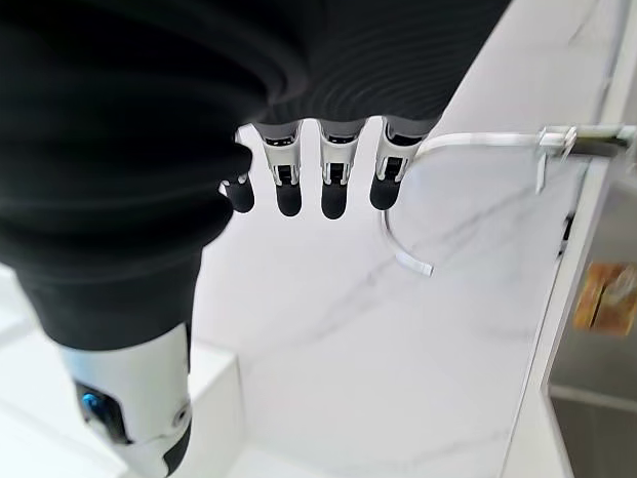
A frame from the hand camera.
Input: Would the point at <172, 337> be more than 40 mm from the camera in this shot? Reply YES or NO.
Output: YES
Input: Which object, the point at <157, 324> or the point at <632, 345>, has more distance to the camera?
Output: the point at <632, 345>
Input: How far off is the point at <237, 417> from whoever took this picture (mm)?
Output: about 975 mm
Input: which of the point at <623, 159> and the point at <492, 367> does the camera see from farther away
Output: the point at <492, 367>
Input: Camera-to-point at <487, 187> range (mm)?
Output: about 591 mm
